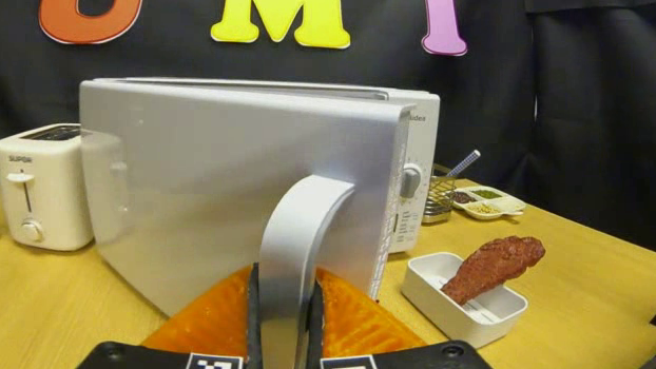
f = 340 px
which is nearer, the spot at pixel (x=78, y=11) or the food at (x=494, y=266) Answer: food at (x=494, y=266)
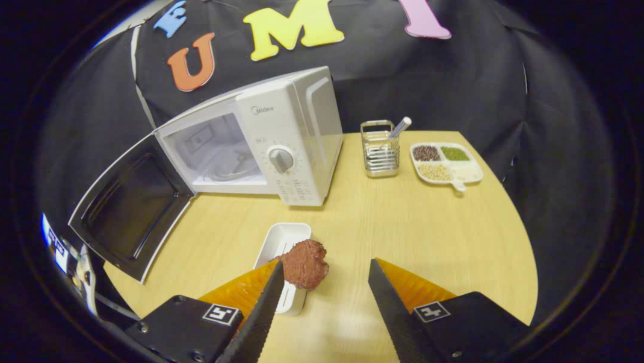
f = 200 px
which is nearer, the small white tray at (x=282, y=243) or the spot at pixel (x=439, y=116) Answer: small white tray at (x=282, y=243)
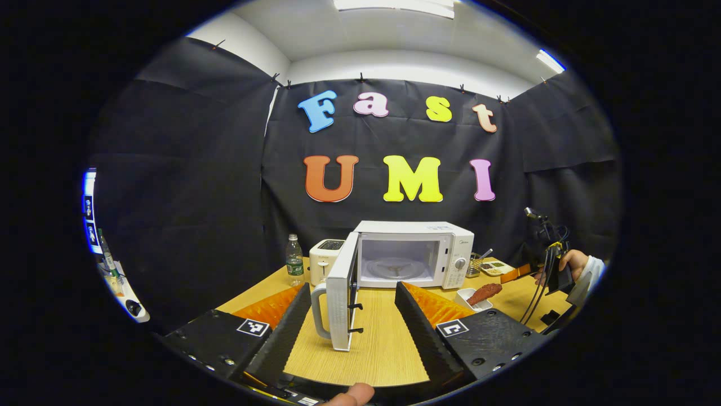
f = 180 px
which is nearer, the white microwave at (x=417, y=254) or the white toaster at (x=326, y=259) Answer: white toaster
